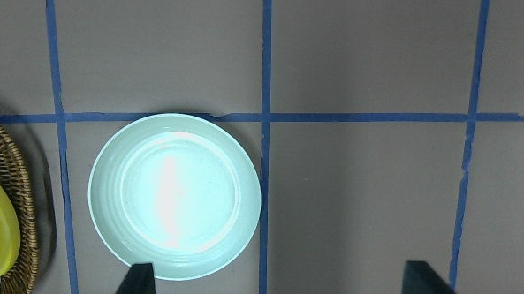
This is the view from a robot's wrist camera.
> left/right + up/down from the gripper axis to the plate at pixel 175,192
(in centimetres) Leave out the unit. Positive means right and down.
[-10.5, 5.1]
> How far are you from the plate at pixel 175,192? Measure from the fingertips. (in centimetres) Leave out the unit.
34.3
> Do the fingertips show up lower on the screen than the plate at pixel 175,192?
yes
